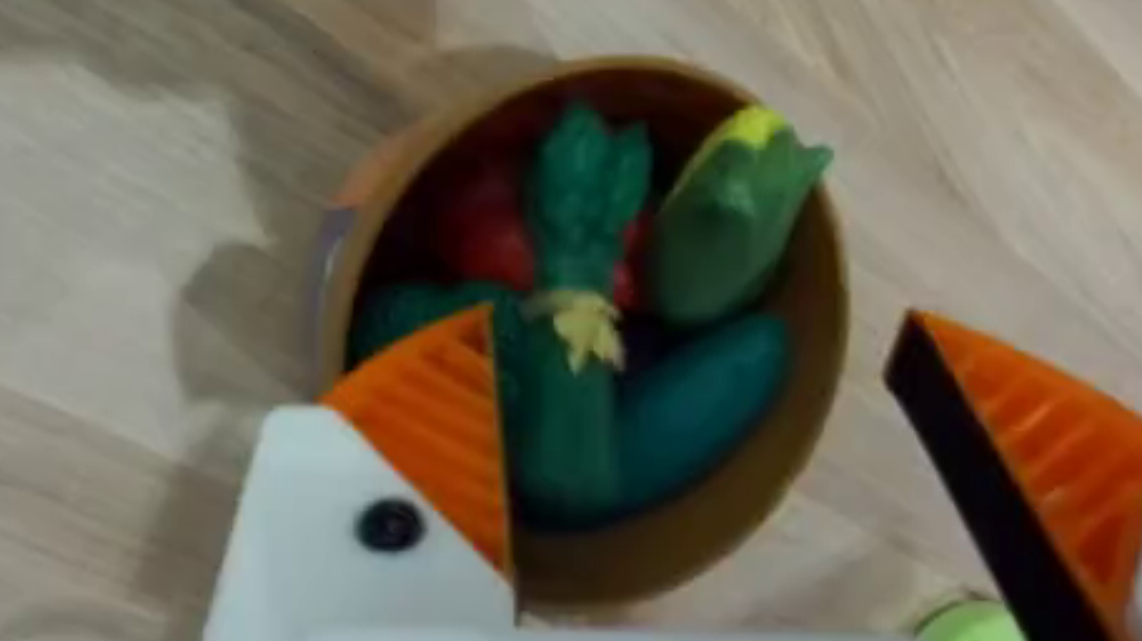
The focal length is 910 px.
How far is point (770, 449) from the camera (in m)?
0.25
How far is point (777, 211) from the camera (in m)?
0.21
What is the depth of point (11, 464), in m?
0.27
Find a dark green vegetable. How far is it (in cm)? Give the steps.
Pixel: (574, 339)
Opposite edges: (557, 518), (594, 114)
Apparent size = √((594 − 557)² + (518 − 114)²) = 406 px
Physical size ≈ 10.4 cm
Depth = focal length × physical size / apparent size = 910 × 10.4 / 406 = 23.3 cm
